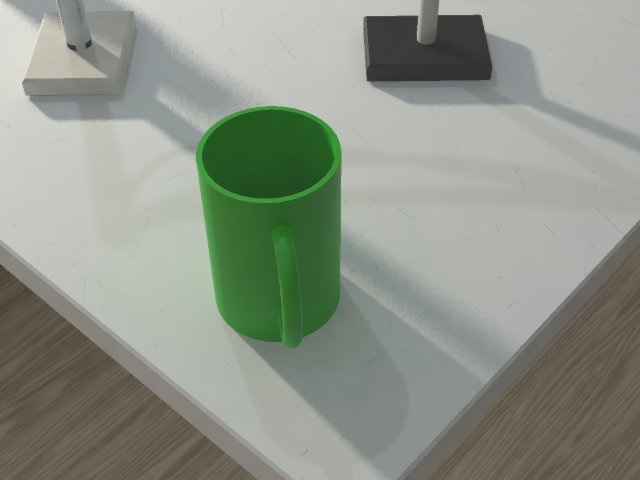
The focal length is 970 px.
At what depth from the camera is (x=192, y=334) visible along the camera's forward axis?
54.2cm

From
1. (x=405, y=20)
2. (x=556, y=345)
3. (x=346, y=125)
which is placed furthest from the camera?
(x=556, y=345)

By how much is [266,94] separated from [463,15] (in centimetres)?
16.5

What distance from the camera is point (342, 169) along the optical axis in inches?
24.94

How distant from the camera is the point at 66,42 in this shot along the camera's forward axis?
702 mm

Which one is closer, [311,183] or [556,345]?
[311,183]

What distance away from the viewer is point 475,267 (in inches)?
22.59

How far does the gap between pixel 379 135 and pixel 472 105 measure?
7.4cm

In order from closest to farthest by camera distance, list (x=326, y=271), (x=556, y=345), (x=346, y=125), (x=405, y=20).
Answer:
(x=326, y=271)
(x=346, y=125)
(x=405, y=20)
(x=556, y=345)

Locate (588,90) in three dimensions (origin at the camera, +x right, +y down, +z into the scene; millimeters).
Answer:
(191, -106, 687)

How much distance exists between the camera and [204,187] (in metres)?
0.47

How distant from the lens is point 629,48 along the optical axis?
2.366 feet

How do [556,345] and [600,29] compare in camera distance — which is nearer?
[600,29]

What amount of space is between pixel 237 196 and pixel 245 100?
23.6cm

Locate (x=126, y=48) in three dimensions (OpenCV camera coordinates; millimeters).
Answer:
(-142, -141, 709)

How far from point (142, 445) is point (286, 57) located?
839 mm

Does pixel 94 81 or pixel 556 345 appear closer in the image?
pixel 94 81

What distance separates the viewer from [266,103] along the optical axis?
2.235 ft

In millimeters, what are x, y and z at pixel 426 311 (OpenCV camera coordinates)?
(61, 41, 551)

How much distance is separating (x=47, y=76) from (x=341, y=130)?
0.21 metres

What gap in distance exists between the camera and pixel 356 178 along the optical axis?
627mm

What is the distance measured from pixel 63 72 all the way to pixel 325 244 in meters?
0.29

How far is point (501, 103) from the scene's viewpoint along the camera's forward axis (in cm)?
67.8
